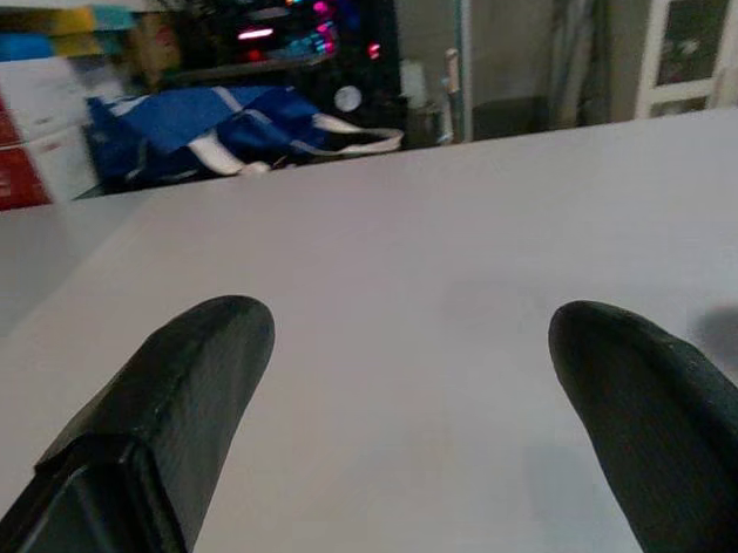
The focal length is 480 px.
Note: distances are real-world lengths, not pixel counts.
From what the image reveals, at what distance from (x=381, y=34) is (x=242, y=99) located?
46.8cm

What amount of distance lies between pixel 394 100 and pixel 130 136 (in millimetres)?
545

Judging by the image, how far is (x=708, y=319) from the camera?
27.2cm

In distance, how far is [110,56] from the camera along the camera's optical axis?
93.4 cm

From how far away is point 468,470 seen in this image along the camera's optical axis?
0.666ft

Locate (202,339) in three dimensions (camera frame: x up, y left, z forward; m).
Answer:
(-0.010, 0.026, 0.075)

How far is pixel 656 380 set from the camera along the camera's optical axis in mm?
70

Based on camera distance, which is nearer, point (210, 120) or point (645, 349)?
point (645, 349)

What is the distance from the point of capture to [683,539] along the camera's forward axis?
0.214ft

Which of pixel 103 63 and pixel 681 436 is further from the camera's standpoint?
pixel 103 63

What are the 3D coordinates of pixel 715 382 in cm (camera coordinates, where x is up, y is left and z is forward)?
(-1.5, -4.7, 6.5)

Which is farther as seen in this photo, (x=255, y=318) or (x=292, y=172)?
(x=292, y=172)

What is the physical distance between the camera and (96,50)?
84.7cm

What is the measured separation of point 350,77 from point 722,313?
0.866 m

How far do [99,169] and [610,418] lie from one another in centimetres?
93.6

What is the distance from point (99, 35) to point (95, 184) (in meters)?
0.277

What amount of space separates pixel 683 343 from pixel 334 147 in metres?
0.813

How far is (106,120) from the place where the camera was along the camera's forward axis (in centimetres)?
79.3

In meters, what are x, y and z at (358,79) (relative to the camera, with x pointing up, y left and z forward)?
(0.409, 0.021, 0.994)

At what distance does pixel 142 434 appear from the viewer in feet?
0.191

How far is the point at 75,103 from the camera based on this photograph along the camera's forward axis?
0.818m

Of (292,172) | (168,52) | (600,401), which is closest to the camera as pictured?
(600,401)

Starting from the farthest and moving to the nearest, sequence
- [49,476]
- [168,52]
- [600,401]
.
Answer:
[168,52] > [600,401] > [49,476]
